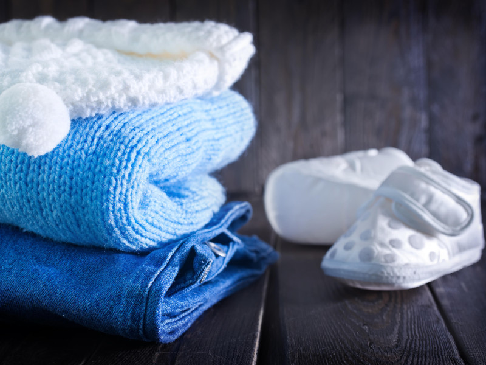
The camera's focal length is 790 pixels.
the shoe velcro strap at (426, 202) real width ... 2.7 cm.
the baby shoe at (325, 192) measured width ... 5.1 cm.
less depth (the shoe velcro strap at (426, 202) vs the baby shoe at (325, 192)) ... The shoe velcro strap.
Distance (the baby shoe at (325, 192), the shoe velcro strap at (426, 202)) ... 9.3 cm.
